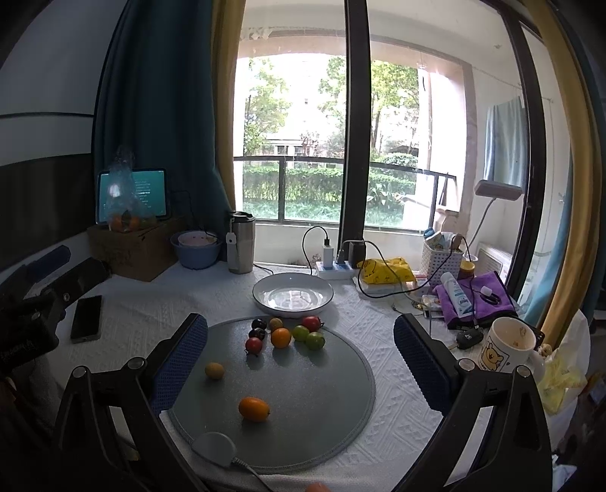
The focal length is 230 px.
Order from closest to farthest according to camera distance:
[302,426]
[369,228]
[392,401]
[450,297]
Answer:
[302,426], [392,401], [450,297], [369,228]

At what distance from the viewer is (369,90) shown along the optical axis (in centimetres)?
56.1

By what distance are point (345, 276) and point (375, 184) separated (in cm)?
161.8

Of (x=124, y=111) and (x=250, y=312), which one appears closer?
(x=250, y=312)

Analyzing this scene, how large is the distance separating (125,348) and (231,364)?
20.4 cm

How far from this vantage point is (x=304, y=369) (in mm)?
319

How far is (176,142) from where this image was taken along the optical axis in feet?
2.040

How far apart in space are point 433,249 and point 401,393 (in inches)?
15.20

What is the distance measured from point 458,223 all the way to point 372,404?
86.43 inches

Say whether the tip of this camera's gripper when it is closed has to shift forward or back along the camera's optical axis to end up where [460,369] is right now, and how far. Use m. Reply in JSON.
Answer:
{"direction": "back", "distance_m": 0.069}

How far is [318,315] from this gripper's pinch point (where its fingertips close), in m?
0.354

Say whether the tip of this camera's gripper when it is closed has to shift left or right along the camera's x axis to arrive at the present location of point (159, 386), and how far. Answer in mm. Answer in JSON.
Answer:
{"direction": "left", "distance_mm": 51}

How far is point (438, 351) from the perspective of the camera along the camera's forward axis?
2.88 inches

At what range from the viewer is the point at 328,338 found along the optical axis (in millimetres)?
392

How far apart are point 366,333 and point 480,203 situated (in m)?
2.136

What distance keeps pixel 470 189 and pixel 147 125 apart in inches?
93.92

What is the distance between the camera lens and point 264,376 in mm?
302

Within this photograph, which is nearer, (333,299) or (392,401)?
(392,401)

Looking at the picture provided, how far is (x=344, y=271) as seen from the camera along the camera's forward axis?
0.620 meters

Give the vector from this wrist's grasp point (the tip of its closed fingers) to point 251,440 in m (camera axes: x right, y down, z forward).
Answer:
(-0.057, 0.188, 0.069)

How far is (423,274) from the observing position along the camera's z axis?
55.6cm

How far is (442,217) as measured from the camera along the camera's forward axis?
1916 millimetres

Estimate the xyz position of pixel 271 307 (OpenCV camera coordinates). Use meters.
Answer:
(-0.054, 0.115, 0.435)

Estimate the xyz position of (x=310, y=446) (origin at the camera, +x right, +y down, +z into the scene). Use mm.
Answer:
(12, 229, 195)

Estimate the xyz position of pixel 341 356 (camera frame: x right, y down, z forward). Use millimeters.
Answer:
(68, 178, 347)

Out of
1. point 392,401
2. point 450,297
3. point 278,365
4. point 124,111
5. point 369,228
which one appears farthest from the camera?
point 369,228
